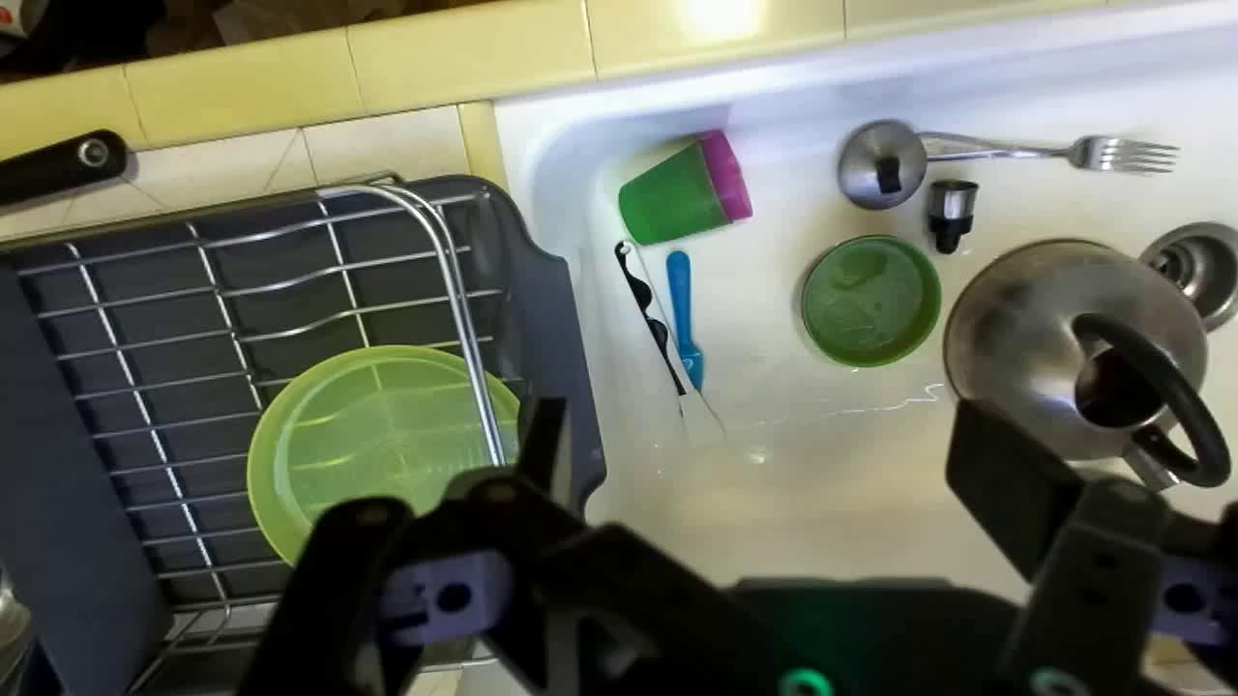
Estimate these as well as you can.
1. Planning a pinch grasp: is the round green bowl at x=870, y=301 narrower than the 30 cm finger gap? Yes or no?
yes
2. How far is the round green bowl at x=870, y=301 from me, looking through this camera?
67.2 cm
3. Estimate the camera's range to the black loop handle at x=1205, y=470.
50.5 cm
